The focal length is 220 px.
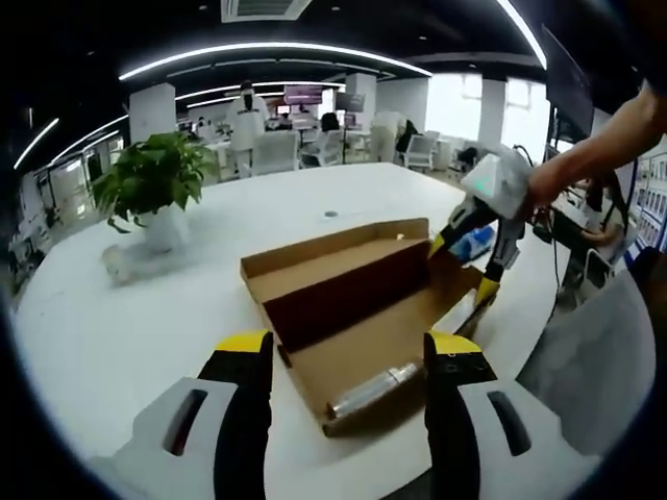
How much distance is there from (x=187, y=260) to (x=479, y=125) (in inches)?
221.06

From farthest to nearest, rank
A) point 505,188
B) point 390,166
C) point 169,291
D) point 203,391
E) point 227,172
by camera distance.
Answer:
1. point 227,172
2. point 390,166
3. point 169,291
4. point 505,188
5. point 203,391

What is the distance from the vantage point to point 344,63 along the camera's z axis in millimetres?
4509

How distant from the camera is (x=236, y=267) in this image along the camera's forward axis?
423mm

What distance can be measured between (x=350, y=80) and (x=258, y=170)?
219.56 inches

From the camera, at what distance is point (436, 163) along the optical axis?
4.477 meters

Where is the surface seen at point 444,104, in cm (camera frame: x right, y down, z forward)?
(259.0, -351.1, 443.1)

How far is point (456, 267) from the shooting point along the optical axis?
12.74 inches

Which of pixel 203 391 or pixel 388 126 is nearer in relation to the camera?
pixel 203 391

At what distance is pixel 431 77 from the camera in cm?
439.3

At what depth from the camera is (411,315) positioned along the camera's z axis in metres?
0.331

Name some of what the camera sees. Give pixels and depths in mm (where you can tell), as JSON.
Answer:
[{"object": "open shoe box", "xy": [353, 313], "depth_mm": 320}, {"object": "plant", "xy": [154, 176]}, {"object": "white table", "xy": [126, 322]}]

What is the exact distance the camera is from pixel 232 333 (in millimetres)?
285

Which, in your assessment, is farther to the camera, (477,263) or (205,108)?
(205,108)

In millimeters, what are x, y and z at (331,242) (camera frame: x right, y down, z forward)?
(-22, 1, 433)

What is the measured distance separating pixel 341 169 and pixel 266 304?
1.010 metres

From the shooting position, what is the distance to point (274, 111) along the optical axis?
530.5 centimetres

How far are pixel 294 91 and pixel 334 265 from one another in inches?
131.14
